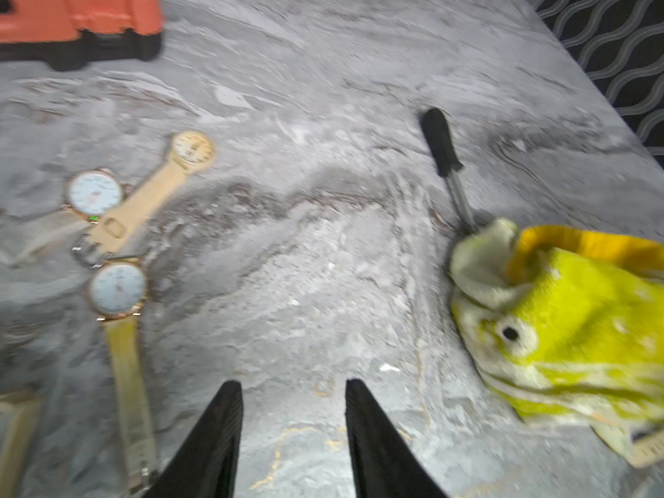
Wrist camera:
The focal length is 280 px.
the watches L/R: left
